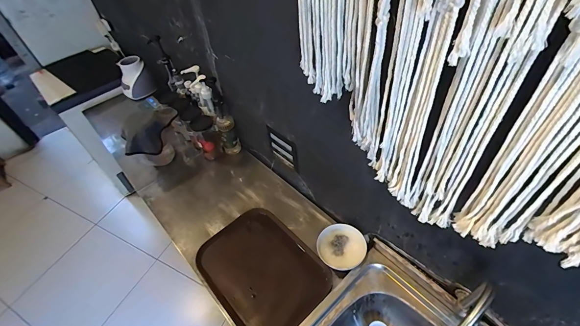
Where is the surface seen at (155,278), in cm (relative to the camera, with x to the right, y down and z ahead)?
(-80.4, 69.0, 173.3)

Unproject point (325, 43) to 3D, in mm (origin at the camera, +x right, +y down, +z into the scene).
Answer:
(62, -210, 511)

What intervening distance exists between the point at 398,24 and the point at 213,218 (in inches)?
36.50

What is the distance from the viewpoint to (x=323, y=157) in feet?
2.83

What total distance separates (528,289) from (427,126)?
402mm

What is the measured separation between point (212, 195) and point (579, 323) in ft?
3.33

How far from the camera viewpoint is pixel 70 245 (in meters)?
1.97

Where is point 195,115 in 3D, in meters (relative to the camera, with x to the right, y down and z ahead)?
(-0.400, -0.199, 1.224)

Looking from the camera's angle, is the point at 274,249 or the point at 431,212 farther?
the point at 274,249

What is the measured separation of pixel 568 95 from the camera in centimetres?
29.7

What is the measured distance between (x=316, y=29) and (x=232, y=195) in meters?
0.78

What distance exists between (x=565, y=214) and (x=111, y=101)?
201.7cm

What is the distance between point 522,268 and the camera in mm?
536

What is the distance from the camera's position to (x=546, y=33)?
0.28 meters

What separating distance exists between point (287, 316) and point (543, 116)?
29.62 inches

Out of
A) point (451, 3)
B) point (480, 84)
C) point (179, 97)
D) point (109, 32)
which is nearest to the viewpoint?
point (451, 3)

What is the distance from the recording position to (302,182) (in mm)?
1037

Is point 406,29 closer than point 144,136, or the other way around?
point 406,29

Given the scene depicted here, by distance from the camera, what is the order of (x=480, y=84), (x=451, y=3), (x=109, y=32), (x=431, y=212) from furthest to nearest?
(x=109, y=32) → (x=431, y=212) → (x=480, y=84) → (x=451, y=3)

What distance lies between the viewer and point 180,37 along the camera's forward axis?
115.9 cm

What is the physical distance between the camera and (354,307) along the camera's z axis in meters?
0.85

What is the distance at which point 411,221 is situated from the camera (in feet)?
2.31

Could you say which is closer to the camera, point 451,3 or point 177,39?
point 451,3
